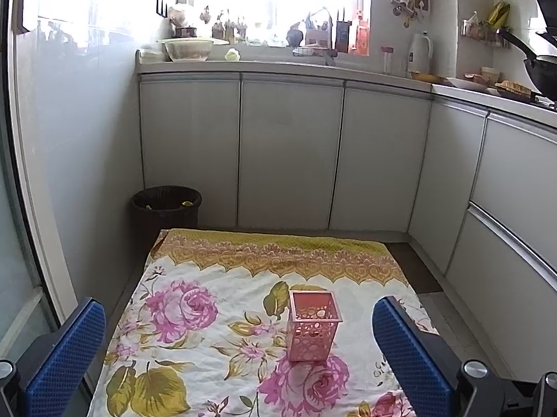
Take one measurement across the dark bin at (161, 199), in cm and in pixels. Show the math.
True size ≈ 24.1 cm
Edges: (134, 224), (199, 206)
Size in pixels = √((199 − 134)² + (224 − 206)²) = 67 px
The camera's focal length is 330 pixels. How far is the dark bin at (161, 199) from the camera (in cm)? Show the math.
Distance = focal length × true size ÷ size in pixels = 330 × 24.1 ÷ 67 = 118.7 cm
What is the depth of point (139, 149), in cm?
127.1
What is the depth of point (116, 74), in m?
0.97
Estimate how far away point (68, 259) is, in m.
0.74
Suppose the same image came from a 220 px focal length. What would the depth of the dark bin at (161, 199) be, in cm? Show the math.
Distance = focal length × true size ÷ size in pixels = 220 × 24.1 ÷ 67 = 79.1 cm
